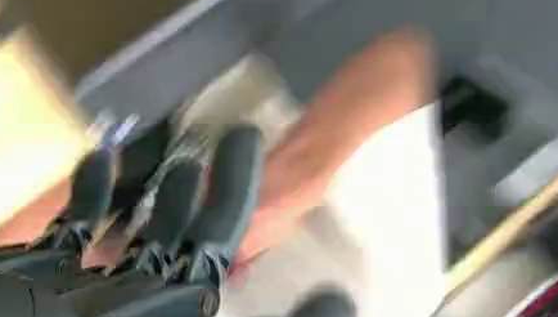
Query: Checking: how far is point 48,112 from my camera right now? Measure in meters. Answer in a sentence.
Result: The depth of point 48,112 is 0.547m.
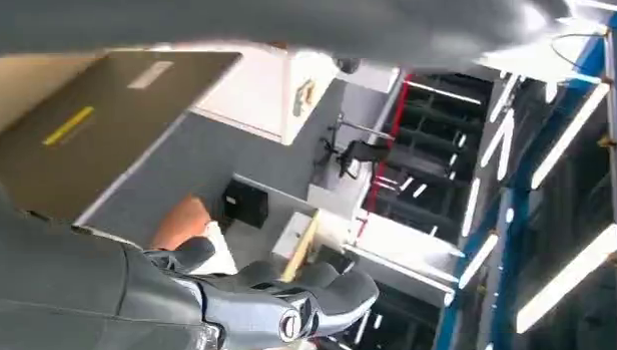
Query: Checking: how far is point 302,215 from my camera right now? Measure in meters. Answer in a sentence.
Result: The depth of point 302,215 is 3.193m.
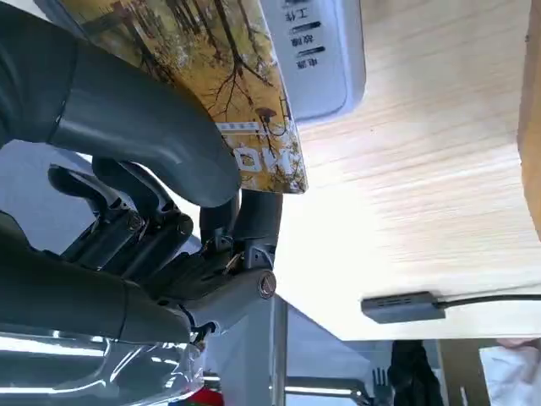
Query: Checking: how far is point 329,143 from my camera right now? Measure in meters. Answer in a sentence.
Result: The depth of point 329,143 is 0.181m.
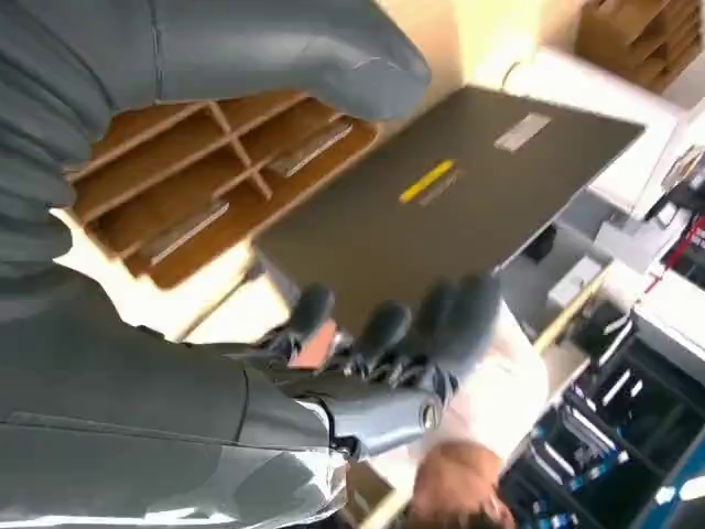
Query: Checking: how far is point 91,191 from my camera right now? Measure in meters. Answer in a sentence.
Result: The depth of point 91,191 is 0.297m.
